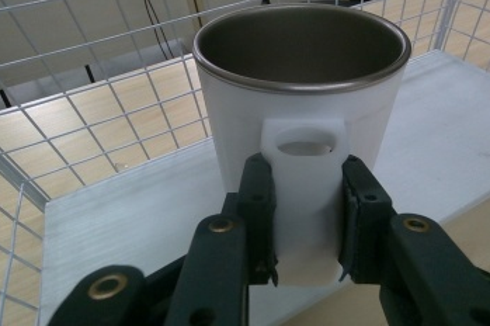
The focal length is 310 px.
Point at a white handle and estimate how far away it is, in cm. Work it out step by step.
Location: (303, 145)
Edges: (304, 120), (304, 284)
Apparent size = 284 − 120 = 164 px
Physical size ≈ 4.9 cm
Depth = focal length × physical size / apparent size = 310 × 4.9 / 164 = 9.3 cm
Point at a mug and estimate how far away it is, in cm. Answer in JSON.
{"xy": [302, 62], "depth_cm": 18.9}
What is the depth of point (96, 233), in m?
0.197
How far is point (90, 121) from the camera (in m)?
0.310
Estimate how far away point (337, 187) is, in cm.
8.5
